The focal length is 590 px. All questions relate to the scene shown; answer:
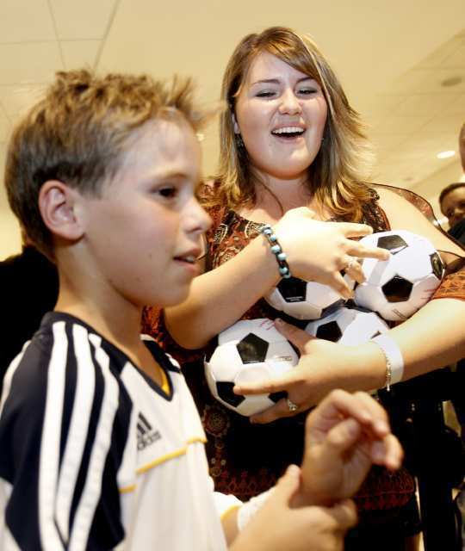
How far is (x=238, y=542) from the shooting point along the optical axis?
63 cm

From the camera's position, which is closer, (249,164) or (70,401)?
(70,401)

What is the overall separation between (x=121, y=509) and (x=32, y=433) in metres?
0.12

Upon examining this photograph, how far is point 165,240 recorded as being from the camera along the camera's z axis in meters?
0.66

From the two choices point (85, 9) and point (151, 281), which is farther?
point (85, 9)

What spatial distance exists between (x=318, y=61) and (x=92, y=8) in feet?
7.16

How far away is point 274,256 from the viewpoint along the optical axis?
0.95 m

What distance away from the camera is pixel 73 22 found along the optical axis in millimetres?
3137

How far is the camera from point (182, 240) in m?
0.68

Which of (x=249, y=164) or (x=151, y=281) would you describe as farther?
(x=249, y=164)

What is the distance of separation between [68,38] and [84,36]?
90mm

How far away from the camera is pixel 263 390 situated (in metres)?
0.93

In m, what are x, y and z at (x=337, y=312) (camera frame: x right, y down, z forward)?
(0.19, 0.07, 1.07)

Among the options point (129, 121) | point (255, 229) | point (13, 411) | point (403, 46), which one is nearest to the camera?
point (13, 411)

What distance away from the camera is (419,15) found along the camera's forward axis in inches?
139

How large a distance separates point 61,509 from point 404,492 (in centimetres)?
77

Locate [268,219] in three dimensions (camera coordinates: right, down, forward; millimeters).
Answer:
(73, -116, 1220)

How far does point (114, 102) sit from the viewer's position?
680 mm

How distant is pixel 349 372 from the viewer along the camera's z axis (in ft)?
3.08

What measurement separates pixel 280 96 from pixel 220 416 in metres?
0.64

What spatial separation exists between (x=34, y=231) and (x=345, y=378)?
52cm

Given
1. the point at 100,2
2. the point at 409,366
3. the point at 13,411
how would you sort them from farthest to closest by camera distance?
the point at 100,2 > the point at 409,366 > the point at 13,411

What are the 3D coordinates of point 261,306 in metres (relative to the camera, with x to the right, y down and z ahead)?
(0.05, 0.06, 1.13)
